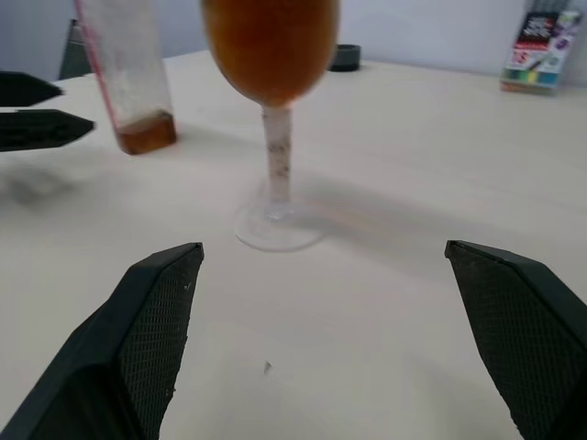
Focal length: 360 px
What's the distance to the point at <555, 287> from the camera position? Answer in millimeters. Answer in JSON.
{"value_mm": 69}
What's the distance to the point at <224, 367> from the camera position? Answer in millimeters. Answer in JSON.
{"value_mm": 151}
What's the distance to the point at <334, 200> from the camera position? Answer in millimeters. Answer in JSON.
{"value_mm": 270}
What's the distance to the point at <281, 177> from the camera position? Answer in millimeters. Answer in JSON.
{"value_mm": 231}
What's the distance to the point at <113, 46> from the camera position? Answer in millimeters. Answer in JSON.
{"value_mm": 306}
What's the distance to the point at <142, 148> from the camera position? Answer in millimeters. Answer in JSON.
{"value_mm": 359}
